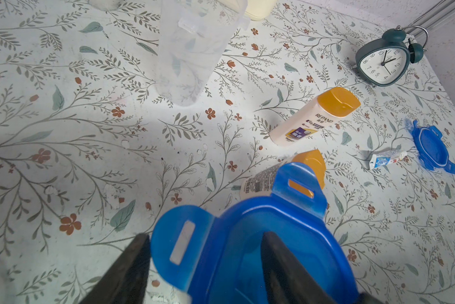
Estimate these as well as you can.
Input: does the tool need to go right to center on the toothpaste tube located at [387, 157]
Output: yes
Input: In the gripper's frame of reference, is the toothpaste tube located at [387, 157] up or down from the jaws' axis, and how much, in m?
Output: down 0.105 m
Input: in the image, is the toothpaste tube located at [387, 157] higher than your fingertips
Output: yes
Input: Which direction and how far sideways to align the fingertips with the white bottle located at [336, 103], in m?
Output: right 0.137 m
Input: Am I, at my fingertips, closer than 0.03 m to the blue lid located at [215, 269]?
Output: yes
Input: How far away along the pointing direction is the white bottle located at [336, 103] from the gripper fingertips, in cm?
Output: 14.0 cm
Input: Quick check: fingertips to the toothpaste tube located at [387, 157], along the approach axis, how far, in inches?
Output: 8.9 in
